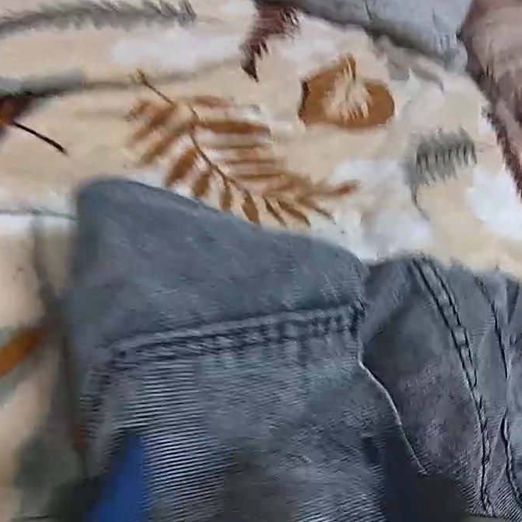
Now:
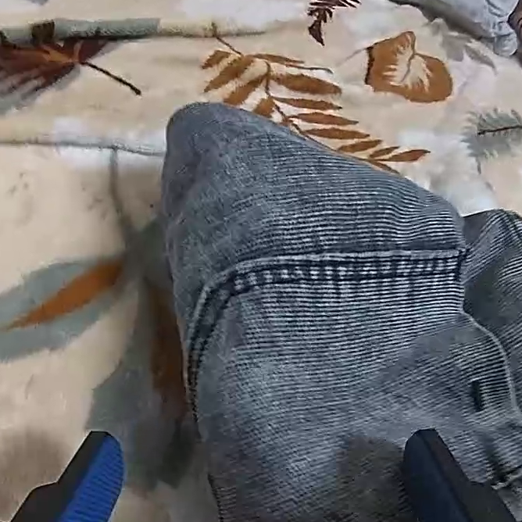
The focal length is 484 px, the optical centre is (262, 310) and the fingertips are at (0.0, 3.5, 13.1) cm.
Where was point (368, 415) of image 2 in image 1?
[256, 475]
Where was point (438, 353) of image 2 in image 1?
[328, 412]
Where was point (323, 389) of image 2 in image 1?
[207, 455]
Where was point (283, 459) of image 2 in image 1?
[163, 521]
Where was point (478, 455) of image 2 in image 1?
[370, 507]
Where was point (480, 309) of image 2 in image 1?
[380, 363]
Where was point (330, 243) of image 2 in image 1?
[212, 315]
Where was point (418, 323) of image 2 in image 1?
[312, 382]
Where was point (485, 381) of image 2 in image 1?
[377, 437]
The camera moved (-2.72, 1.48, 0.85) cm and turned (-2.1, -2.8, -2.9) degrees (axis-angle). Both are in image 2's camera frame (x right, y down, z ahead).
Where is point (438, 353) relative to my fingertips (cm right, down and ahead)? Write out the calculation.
In image 1: (328, 412)
Lens distortion: too large to triangulate
Depth ≈ 14.1 cm
Right of the camera ≈ 5.4 cm
Down from the camera ≈ 1.3 cm
Offset = (right, down, depth) − fingertips = (5.4, 1.3, 14.1) − (0.0, 3.5, 13.1) = (5.4, -2.2, 1.0) cm
Would the fingertips close on that exact spot? no
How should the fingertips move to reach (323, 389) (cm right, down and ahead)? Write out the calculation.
In image 1: (207, 455)
Lens distortion: small
Corrected for the turn = (207, 455) rotated by (2.1, 2.8, 2.9) degrees = (225, 433)
Disparity in x = 225 − 323 = -98 px
Pixels from centre = 225 − 262 = -37 px
Depth = (focal length × move right − pixels from centre × move ahead) / disparity = (484 × (-2.72) − (-37) × 0.85) / (-98) = (-1316.48 − (-31.45)) / (-98) = -1285.03 / (-98) = 13.1 cm
Right of the camera = (x − centre x) × depth / focal length = (323 − 262) × 13.1 / 484 = 1.7 cm
Down from the camera = (y − centre y) × depth / focal length = (389 − 310) × 13.1 / 484 = 2.1 cm
Offset = (right, down, depth) − fingertips = (1.7, 2.1, 13.1) − (0.0, 3.5, 13.1) = (1.7, -1.4, 0.0) cm
Would the fingertips close on that exact spot? maybe
